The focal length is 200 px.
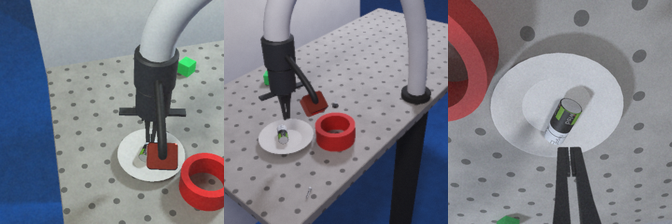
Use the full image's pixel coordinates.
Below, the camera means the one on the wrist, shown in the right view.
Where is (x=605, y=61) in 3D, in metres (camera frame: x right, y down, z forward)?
(0.046, -0.050, 0.199)

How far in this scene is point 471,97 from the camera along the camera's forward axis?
160mm

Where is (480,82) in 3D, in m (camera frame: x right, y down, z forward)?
(-0.062, -0.023, 0.151)

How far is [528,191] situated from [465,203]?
0.408ft

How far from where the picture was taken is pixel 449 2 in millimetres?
132

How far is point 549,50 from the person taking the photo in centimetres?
18.8

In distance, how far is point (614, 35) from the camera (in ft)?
0.599

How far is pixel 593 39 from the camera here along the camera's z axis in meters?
0.184

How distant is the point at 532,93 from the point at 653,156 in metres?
0.210

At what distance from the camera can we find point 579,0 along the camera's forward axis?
16.3 cm

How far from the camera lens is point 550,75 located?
0.198 metres

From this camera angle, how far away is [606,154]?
292 mm

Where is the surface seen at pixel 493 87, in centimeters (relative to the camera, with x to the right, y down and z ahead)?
(-7.1, -2.6, 21.0)

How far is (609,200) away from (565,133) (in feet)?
0.774

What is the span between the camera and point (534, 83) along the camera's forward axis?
0.672ft
